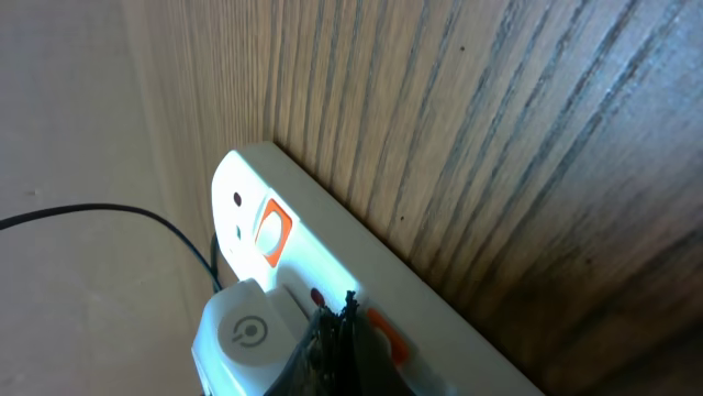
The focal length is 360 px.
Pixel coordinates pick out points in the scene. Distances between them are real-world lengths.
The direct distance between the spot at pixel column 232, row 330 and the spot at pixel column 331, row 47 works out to 0.087 metres.
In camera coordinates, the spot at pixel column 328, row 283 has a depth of 0.107 metres.
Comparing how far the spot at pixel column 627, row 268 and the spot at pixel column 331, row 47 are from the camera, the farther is the spot at pixel column 331, row 47.
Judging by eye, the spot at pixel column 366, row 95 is 0.102 metres from the camera.
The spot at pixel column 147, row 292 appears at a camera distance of 0.529 metres.
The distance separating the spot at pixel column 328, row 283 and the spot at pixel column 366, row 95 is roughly 0.056 metres.
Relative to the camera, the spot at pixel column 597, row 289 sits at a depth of 0.069 metres.
